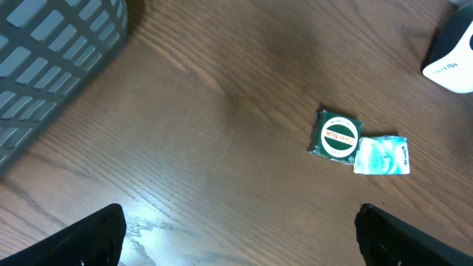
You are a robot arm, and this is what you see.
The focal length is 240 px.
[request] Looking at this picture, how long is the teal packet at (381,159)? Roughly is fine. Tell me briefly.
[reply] around 76 mm
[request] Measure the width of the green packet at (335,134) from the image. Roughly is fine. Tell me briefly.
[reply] Looks like 63 mm.
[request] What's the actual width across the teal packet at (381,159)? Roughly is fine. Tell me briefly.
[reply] Just about 53 mm.
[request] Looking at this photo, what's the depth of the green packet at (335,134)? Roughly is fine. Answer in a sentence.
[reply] I'd say 331 mm.
